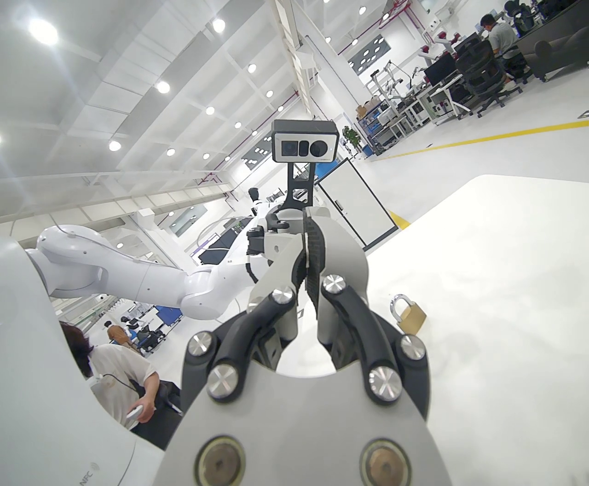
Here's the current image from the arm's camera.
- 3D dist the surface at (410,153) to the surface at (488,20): 7 feet
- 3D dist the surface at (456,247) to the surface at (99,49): 15 feet
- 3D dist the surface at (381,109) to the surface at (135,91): 17 feet
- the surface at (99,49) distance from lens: 9 feet
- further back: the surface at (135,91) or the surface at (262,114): the surface at (262,114)
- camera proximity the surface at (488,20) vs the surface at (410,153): the surface at (488,20)
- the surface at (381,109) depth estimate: 18 feet
